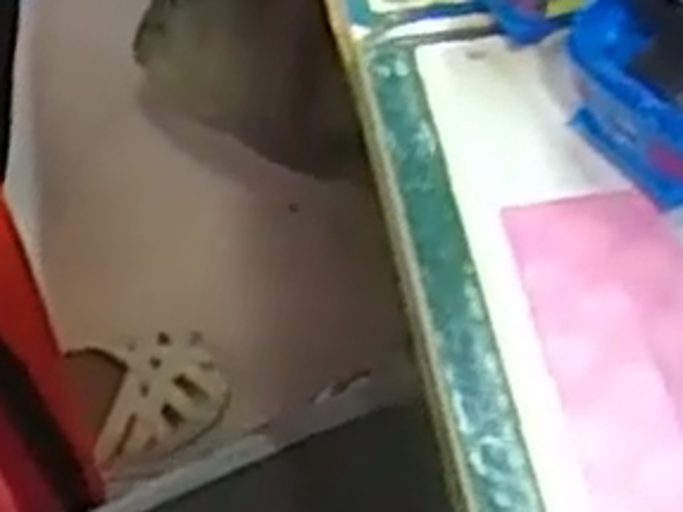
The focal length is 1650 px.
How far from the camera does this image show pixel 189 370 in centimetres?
129.4

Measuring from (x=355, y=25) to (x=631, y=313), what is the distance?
122 mm

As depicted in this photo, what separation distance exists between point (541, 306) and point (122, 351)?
905 millimetres

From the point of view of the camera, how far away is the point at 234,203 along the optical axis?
1.402 m

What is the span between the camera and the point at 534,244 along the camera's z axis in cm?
39.9

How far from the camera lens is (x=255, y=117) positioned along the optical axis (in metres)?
1.219

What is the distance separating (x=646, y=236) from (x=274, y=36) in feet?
2.592

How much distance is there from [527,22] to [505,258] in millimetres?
75

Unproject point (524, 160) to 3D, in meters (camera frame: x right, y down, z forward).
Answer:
(0.047, -0.024, 0.419)

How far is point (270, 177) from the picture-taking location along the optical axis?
4.463ft

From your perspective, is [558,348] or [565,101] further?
[565,101]

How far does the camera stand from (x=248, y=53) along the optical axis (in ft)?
3.891

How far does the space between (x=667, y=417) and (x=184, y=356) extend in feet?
3.116

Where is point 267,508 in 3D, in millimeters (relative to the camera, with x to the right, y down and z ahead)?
(-22, 75, 497)

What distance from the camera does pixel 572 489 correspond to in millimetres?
351

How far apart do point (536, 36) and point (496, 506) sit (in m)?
0.148

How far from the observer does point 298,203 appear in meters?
1.366

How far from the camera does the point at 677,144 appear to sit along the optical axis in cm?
38.6

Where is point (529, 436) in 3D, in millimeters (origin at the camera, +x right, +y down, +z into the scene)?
(41, 39, 361)
